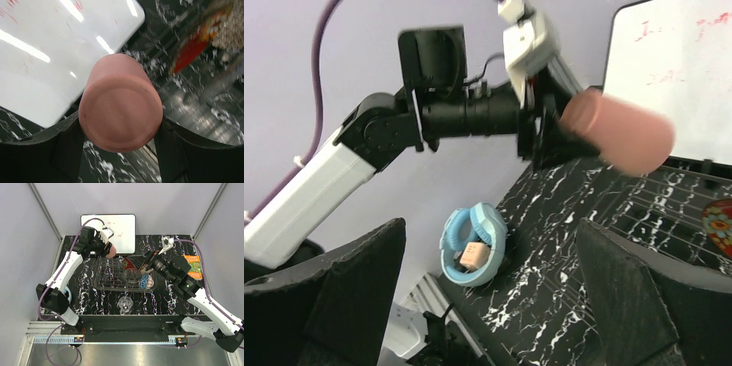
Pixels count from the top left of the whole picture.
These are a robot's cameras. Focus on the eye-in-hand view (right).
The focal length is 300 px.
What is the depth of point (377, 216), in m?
0.76
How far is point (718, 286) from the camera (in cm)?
6.4
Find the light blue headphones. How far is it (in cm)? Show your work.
Location: (498, 246)
Edges: (467, 285), (477, 204)
Span in the image = sqrt((477 - 467)**2 + (285 - 204)**2) = 82 px
Physical span ~ 19.1 cm
Depth = focal length * physical span / span in the image = 300 * 19.1 / 82 = 69.9 cm
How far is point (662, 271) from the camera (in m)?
0.08
